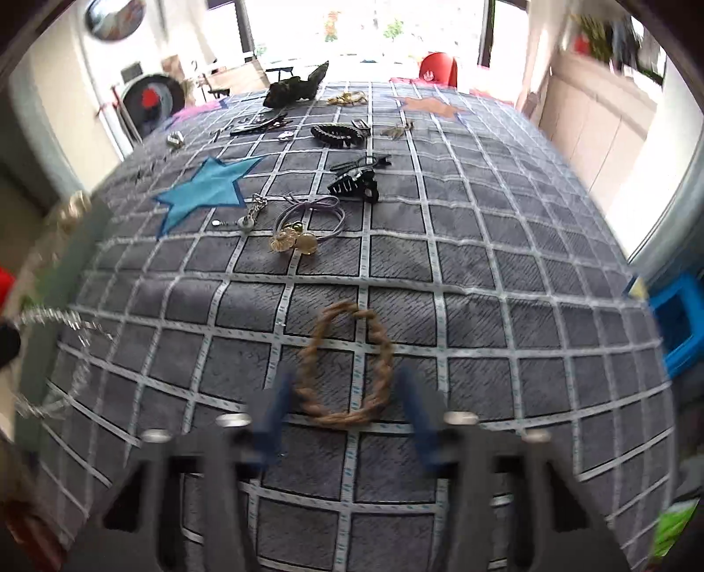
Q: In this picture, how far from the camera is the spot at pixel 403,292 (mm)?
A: 149 mm.
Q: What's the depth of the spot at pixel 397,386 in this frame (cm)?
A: 12.2 cm.
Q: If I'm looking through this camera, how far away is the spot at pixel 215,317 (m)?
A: 0.146 m.
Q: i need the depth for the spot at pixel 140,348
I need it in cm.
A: 13.8 cm.
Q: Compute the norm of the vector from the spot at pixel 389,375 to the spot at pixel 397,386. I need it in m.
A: 0.007 m.
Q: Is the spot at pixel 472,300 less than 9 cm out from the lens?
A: No.
